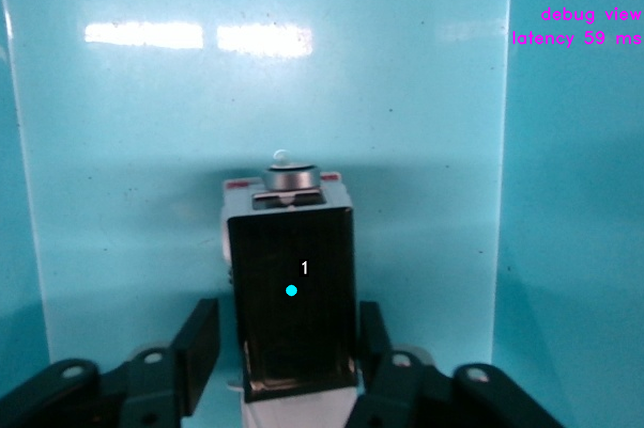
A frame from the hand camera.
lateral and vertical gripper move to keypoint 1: Right 1 mm / up 21 mm.
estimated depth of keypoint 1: 145 mm.
